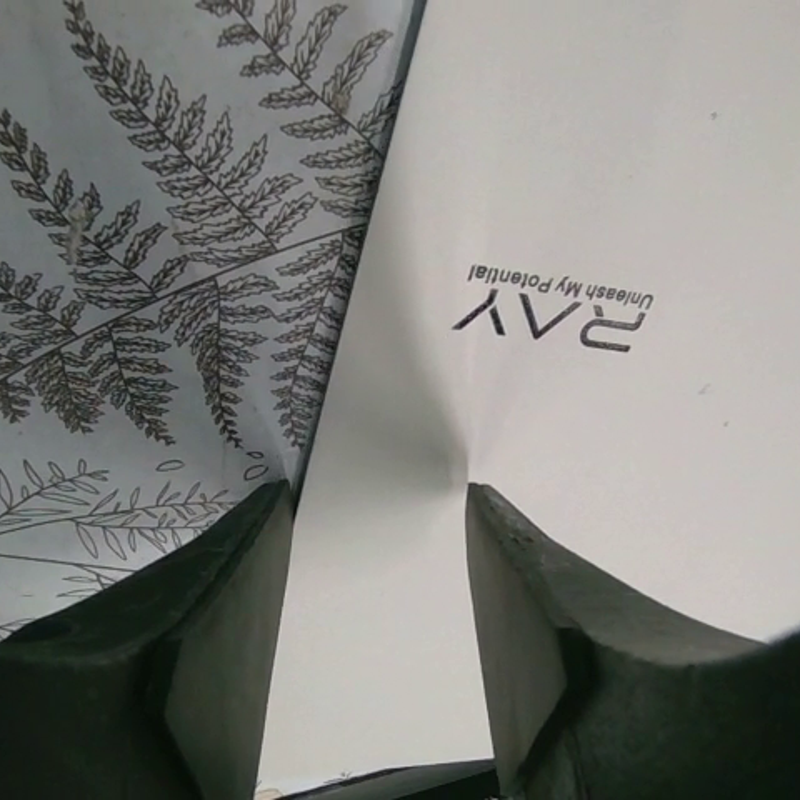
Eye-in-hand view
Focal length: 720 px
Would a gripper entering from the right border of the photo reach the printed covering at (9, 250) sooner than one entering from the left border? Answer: No.
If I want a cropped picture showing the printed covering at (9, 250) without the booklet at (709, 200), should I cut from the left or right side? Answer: Right.
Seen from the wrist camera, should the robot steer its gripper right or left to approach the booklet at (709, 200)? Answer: Right.
